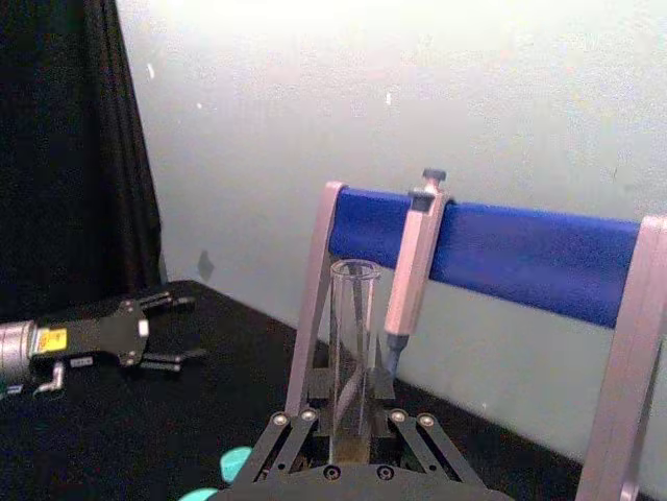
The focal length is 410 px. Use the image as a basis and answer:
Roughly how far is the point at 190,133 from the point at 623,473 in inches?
32.27

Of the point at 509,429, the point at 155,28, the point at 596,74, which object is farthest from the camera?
the point at 155,28

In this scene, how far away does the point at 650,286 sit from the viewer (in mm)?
237

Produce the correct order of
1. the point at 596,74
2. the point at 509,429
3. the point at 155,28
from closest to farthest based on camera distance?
the point at 596,74 → the point at 509,429 → the point at 155,28

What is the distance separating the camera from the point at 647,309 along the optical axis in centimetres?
23.8

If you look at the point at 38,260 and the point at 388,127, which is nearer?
the point at 388,127

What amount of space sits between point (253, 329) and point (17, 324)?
0.371 m

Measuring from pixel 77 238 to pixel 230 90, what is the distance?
549mm

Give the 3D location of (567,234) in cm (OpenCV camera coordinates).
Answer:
(15.9, -1.1, 27.4)

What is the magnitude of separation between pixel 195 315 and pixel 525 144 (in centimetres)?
61.7

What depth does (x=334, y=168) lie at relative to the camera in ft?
1.870

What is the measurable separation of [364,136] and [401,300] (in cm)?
26.6

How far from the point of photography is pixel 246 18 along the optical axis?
628 mm

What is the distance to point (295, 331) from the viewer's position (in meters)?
0.696

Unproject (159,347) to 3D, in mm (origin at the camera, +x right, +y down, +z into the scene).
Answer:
(-275, 155, 657)

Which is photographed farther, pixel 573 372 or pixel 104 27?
pixel 104 27

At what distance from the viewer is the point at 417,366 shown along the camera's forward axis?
534 mm

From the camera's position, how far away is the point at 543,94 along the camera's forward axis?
36.7 centimetres

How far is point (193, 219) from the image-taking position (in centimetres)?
89.2

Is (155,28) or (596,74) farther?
(155,28)

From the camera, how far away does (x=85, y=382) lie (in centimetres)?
55.8

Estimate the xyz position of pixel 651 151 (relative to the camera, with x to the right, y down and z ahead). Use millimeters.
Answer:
(255, -79, 323)

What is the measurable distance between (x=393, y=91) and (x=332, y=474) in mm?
451
